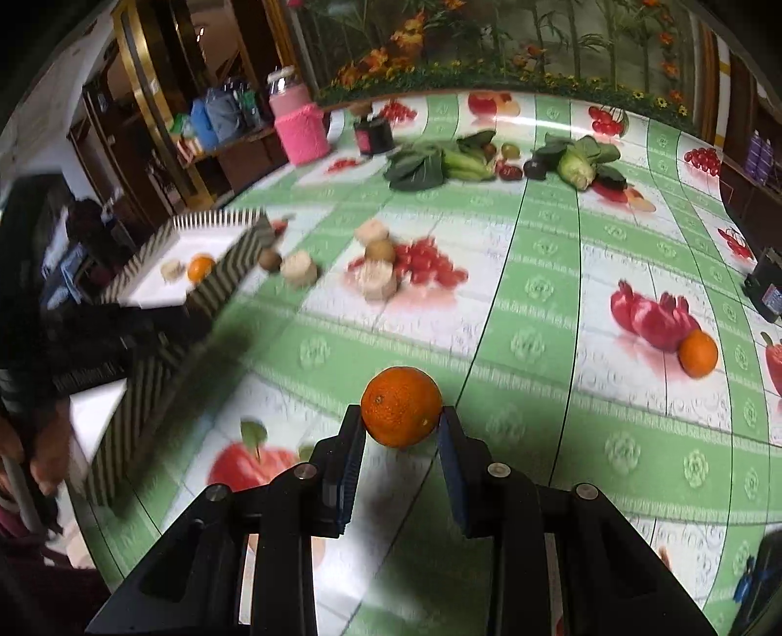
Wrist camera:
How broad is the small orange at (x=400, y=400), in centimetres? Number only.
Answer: 3.0
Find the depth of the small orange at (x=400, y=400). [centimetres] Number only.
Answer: 10.3
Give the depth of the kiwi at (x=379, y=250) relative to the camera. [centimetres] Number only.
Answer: 21.0
